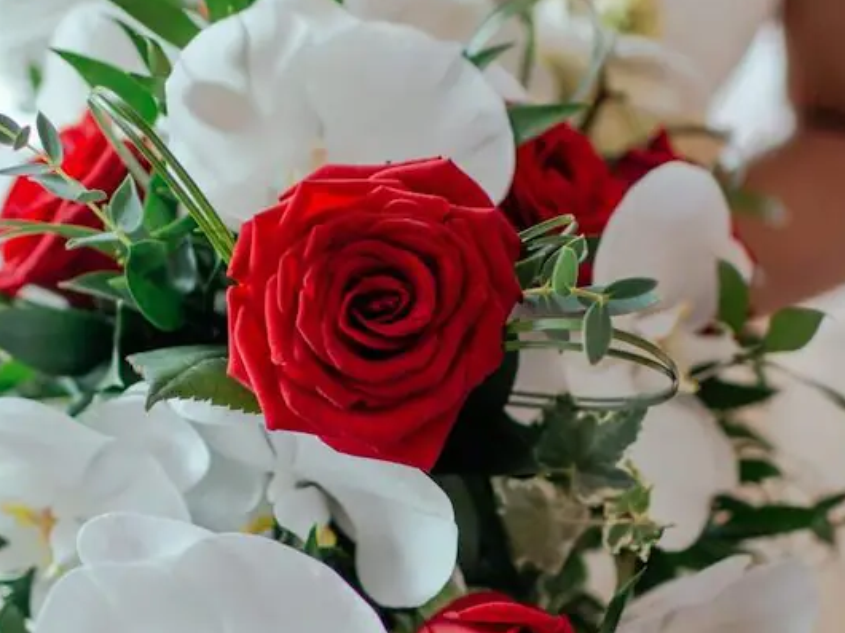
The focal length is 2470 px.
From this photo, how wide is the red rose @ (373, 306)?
around 7.0 cm
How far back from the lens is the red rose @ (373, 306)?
around 56.9 cm
